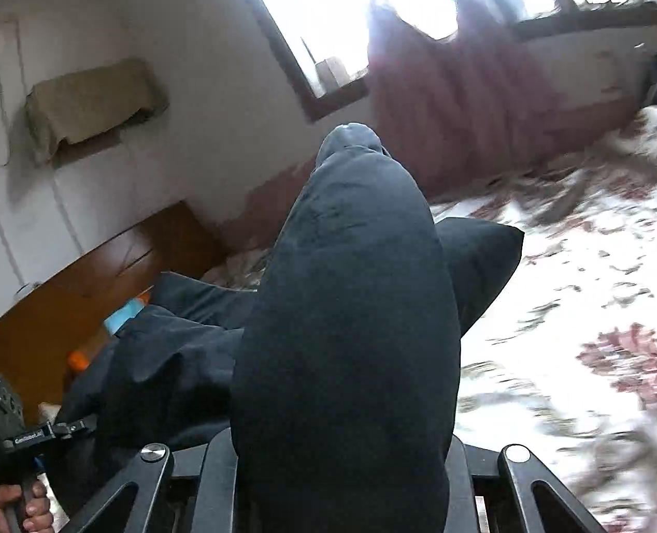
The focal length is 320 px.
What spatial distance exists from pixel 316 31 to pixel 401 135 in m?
0.611

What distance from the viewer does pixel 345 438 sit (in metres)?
0.070

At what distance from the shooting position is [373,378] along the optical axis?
74 millimetres

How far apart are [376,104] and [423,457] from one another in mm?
1164

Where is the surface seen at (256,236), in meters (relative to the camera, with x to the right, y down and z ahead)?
(-0.341, -0.146, 1.492)

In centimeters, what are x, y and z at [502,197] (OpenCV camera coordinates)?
(45.3, -18.7, 73.2)

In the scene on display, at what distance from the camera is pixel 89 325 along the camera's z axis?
1009 mm

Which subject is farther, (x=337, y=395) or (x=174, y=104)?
(x=174, y=104)

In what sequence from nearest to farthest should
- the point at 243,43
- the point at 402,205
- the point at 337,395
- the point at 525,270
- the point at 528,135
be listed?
1. the point at 337,395
2. the point at 402,205
3. the point at 525,270
4. the point at 528,135
5. the point at 243,43

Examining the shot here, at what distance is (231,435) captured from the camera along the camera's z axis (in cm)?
8.3

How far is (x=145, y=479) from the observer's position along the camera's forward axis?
0.058 meters

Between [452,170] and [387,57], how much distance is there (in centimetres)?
47.3

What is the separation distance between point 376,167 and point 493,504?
4.80 inches

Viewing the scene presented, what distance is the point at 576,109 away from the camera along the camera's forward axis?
2.363ft

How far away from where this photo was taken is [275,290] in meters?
0.094

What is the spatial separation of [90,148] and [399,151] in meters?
1.478

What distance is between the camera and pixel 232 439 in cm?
8.1

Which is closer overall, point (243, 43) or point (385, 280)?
point (385, 280)

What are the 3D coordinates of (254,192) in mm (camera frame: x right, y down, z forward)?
(-339, -340, 1410)

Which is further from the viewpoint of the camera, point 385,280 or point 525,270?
point 525,270

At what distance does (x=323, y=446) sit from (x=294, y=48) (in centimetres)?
138.0

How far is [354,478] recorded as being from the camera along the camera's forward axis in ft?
0.215

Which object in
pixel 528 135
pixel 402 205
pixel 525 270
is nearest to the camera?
pixel 402 205
